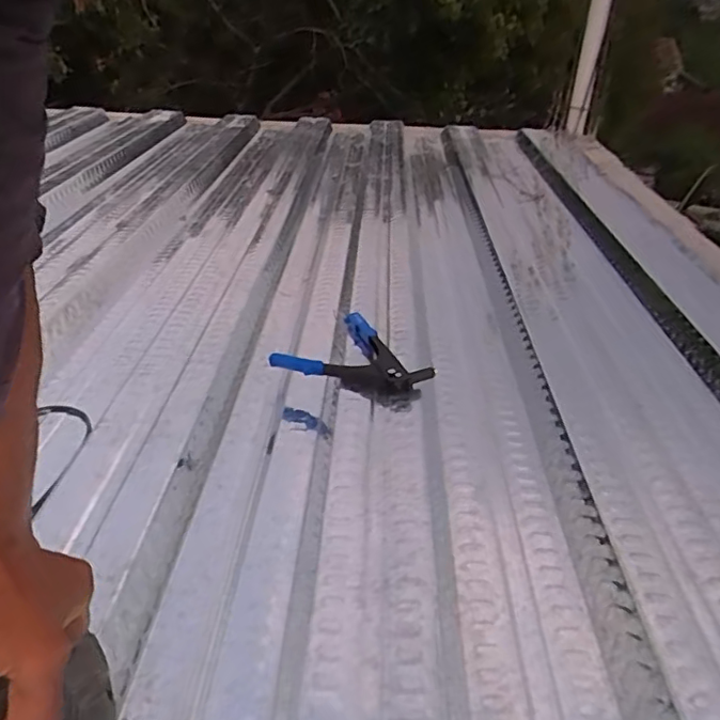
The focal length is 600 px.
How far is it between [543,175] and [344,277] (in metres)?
1.286

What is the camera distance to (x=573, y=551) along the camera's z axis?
2.423 ft

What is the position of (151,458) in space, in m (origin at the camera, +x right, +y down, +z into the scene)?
(-0.279, 0.132, 0.802)

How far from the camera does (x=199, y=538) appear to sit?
2.454ft

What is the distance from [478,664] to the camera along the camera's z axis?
1.975 feet

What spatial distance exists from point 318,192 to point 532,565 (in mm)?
1562

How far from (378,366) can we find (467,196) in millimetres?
1228

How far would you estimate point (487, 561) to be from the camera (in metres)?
0.711

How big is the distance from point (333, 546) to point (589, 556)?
30.7 centimetres

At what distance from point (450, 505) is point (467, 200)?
139.2 centimetres

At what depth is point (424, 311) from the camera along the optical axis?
128.9cm

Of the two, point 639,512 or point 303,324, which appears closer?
point 639,512

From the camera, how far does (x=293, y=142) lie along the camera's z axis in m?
2.483

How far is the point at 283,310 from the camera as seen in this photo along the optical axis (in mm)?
1281

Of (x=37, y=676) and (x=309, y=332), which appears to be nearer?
(x=37, y=676)

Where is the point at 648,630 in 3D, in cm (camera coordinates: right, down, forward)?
(28.5, 26.7, 59.3)

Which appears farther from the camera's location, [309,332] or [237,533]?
[309,332]

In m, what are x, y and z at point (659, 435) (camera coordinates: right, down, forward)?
(0.470, 0.118, 0.943)

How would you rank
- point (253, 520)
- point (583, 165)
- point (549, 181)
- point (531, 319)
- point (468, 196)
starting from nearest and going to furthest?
point (253, 520)
point (531, 319)
point (468, 196)
point (549, 181)
point (583, 165)

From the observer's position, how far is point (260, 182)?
200.5cm

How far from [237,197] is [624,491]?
1.516 metres

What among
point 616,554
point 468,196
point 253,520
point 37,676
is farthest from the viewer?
point 468,196

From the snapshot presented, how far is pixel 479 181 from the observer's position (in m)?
2.128
